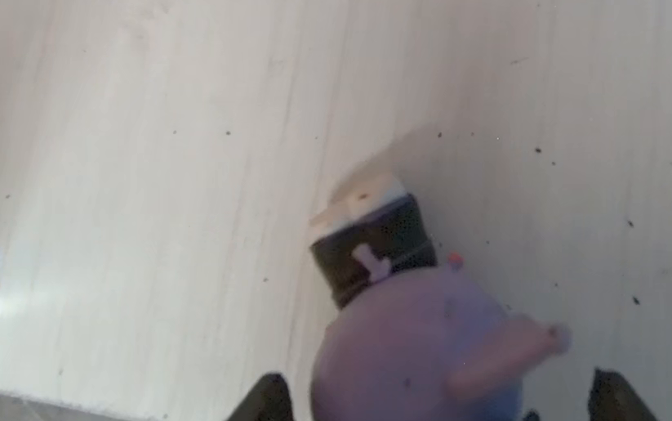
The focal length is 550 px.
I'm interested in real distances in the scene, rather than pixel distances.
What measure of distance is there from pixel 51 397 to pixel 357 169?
8.1 centimetres

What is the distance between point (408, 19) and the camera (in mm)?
120

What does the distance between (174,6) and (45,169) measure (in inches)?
1.80

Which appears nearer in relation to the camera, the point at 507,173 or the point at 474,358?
the point at 474,358

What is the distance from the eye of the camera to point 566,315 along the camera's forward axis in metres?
0.115

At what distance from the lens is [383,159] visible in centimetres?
12.3

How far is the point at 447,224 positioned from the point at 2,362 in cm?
10.3

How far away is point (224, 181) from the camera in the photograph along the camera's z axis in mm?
132

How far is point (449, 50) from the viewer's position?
11.8 cm

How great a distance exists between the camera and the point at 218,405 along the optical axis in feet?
0.441

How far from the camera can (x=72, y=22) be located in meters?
0.140

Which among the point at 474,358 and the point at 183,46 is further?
the point at 183,46

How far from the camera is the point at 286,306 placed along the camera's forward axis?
130mm

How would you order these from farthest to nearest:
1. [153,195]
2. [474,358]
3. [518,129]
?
[153,195], [518,129], [474,358]

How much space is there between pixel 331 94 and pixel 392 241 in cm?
3.5

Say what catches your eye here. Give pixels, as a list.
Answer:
- purple figurine [402, 359]

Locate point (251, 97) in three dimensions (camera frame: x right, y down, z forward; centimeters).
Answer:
(-1.9, -2.5, 13.0)

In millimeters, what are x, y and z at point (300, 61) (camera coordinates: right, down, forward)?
(-8, -32, 127)
